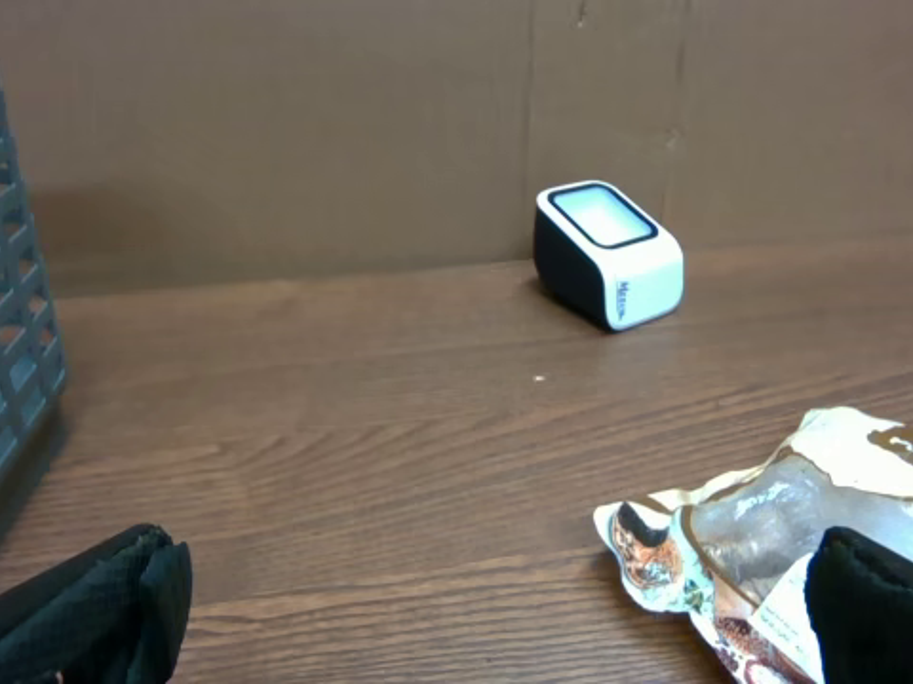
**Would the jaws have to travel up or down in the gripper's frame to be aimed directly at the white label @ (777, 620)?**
It's down in the gripper's frame.

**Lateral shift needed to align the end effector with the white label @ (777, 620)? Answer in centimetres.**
About 12 centimetres to the right, I think.

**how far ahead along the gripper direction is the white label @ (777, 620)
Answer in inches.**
4 inches.

